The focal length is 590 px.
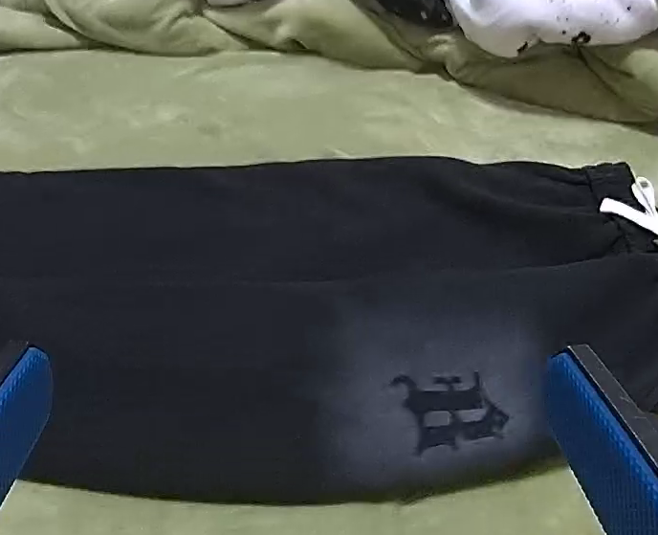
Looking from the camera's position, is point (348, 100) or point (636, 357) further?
point (348, 100)

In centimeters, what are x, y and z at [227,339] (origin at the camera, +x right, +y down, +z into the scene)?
(-6.2, 4.5, 36.0)

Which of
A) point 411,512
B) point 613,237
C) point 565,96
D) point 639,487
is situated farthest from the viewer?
point 565,96

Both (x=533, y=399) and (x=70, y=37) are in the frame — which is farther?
(x=70, y=37)

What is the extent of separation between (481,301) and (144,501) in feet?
0.826

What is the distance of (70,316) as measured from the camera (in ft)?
1.207

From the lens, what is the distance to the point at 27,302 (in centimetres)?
37.2

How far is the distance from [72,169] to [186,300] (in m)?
0.263

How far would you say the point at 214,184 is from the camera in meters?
0.529

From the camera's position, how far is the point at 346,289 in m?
0.410

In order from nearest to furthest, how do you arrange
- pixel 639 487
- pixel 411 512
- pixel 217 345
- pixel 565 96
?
pixel 639 487 < pixel 411 512 < pixel 217 345 < pixel 565 96

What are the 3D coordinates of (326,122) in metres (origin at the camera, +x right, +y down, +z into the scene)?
(-0.002, -0.167, 0.664)

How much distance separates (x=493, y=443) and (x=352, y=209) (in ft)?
0.826

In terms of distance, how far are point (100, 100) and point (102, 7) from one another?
0.643ft

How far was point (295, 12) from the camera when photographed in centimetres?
76.8

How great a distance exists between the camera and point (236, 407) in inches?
13.27

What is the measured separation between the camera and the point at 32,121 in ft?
2.076

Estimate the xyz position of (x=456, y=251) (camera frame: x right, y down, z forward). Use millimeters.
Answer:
(106, -12, 482)

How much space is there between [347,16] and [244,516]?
2.207 feet

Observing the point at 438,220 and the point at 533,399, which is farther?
the point at 438,220

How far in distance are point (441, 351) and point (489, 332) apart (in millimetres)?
38

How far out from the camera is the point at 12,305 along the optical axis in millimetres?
368

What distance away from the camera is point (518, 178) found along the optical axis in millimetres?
536
